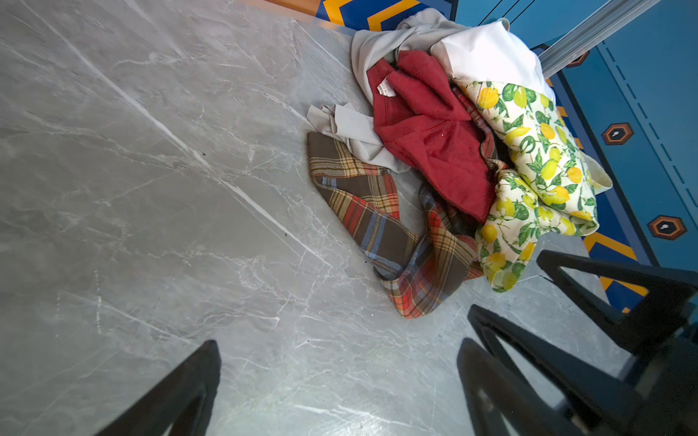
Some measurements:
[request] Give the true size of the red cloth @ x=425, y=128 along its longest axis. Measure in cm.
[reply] 24.4 cm
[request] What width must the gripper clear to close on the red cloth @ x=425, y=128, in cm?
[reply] 10.7 cm
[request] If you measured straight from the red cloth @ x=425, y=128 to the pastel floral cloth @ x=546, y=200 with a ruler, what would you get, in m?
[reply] 0.185 m
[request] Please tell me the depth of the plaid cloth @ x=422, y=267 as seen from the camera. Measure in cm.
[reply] 30.7 cm
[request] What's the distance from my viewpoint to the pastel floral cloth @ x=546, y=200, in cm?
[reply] 32.1 cm
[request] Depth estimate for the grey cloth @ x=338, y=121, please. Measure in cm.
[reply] 27.3 cm
